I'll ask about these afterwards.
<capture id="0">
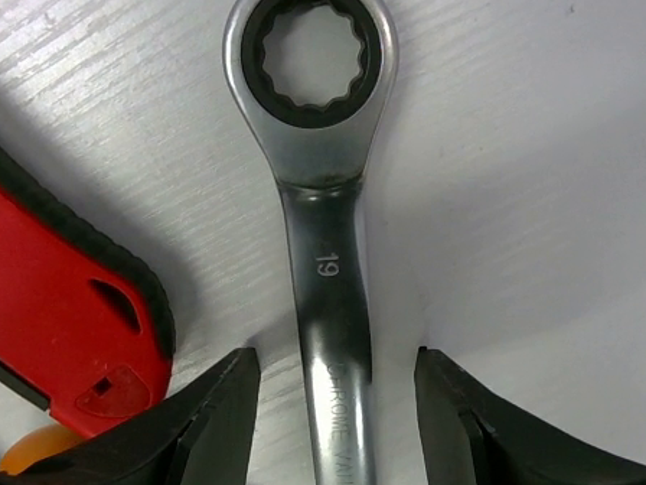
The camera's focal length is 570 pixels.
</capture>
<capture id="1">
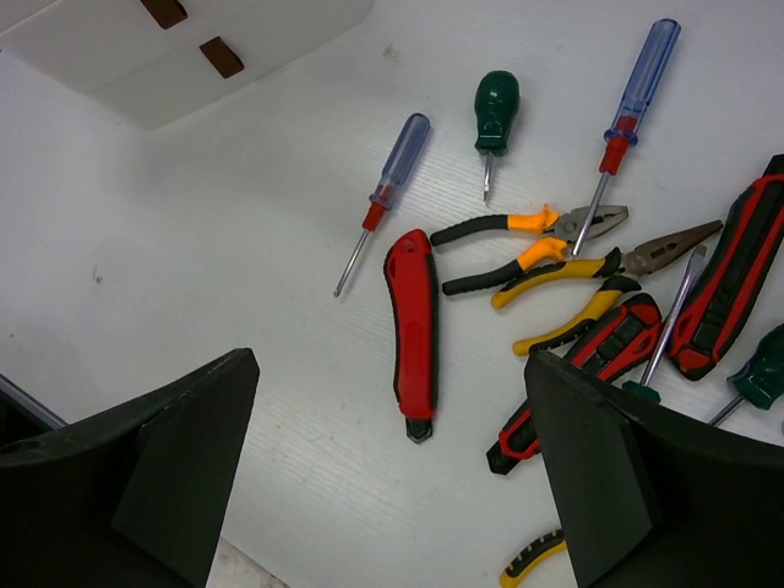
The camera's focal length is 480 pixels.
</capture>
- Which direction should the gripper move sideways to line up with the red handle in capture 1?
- right
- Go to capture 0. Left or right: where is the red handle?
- left
